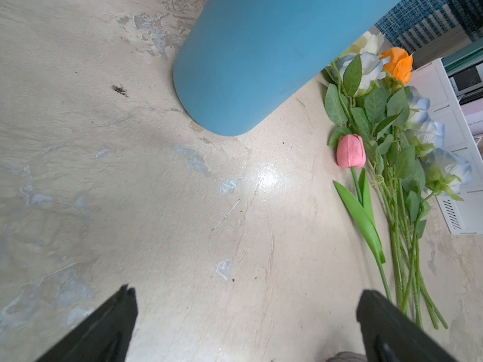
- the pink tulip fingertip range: 10.2 in
